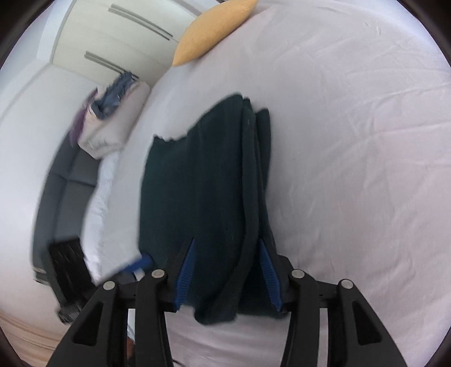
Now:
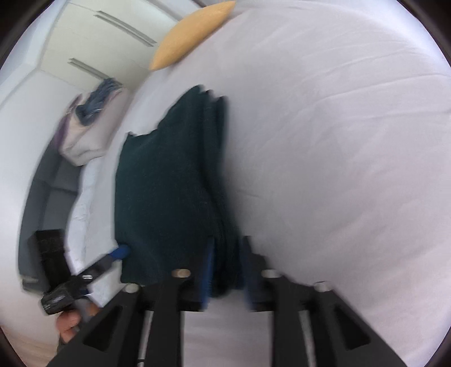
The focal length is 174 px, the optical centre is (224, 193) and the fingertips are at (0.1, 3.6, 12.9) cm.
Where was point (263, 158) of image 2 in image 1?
[315, 192]
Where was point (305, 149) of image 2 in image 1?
[358, 190]
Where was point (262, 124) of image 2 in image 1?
[311, 150]
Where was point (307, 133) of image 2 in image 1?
[361, 172]
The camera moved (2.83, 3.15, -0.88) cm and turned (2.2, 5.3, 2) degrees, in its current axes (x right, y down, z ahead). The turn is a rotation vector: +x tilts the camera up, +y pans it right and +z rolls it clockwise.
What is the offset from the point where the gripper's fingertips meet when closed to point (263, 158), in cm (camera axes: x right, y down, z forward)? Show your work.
Match in image 1: (315, 192)
Lens distortion: significant, but it mostly cancels in the depth
With the camera's turn undone = (315, 192) rotated by (-2.2, -5.3, -2) degrees = (295, 196)
Shift in y = 196 - 158 = 38 px
Pixels from centre = 196 - 193 = 3 px
Depth = (focal length × move down - pixels from centre × move ahead) / shift = (174 × 3.15 - 3 × (-0.88)) / 38 = (548.1 - (-2.64)) / 38 = 550.74 / 38 = 14.5 cm
Right of the camera ≈ 3.4 cm
Down from the camera ≈ -3.0 cm
From the fingertips = (right, down, depth) - fingertips = (3.4, -3.0, 14.5) - (0.1, 3.6, 12.9) = (3.3, -6.6, 1.6) cm
Would closing now pinch that exact spot? no
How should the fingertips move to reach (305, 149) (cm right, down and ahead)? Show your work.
Match in image 1: (358, 190)
Lens distortion: too large to triangulate
Depth by eye ≈ 11.5 cm
Right of the camera ≈ 6.0 cm
Down from the camera ≈ -3.2 cm
From the fingertips = (right, down, depth) - fingertips = (6.0, -3.2, 11.5) - (0.1, 3.6, 12.9) = (5.9, -6.8, -1.4) cm
Would closing now pinch that exact spot? no
